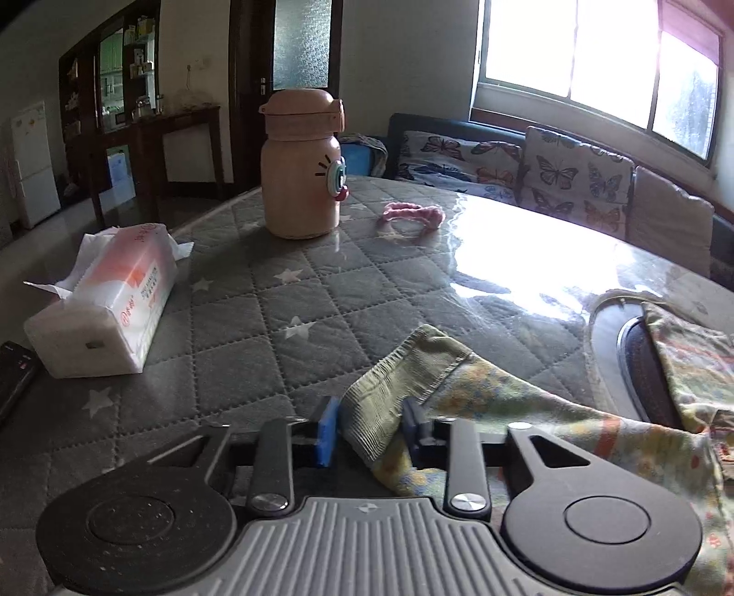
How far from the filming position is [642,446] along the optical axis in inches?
5.66

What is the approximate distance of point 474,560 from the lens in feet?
0.143

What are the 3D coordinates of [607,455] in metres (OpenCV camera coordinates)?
(0.132, 0.074, 0.145)

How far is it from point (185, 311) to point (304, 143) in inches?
7.17

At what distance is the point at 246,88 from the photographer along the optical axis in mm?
1932

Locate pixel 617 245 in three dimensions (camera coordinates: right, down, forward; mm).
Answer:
(387, -119, 418)

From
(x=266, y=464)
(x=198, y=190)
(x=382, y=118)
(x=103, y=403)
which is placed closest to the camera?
(x=266, y=464)

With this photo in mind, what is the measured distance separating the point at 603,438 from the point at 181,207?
9.282 ft

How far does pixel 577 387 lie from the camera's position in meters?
0.196

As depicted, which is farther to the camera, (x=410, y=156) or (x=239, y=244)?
(x=410, y=156)

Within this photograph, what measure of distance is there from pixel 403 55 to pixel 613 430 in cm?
202.4

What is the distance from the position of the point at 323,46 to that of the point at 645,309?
245.2cm

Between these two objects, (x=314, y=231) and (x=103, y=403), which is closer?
(x=103, y=403)

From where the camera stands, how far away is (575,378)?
20.1 centimetres

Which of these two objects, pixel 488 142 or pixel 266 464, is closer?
pixel 266 464

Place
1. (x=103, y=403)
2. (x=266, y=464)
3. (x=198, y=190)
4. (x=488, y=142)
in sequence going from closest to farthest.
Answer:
(x=266, y=464)
(x=103, y=403)
(x=488, y=142)
(x=198, y=190)

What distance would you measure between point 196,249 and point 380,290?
0.201 metres

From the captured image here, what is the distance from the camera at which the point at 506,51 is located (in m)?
1.749

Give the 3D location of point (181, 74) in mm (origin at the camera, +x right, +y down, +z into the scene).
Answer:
(-1463, -1921, 1801)

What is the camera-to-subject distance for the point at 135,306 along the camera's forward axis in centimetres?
18.0

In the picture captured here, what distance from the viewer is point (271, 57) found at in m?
1.846

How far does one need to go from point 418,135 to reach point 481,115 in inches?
20.28

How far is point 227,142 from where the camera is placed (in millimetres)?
2108
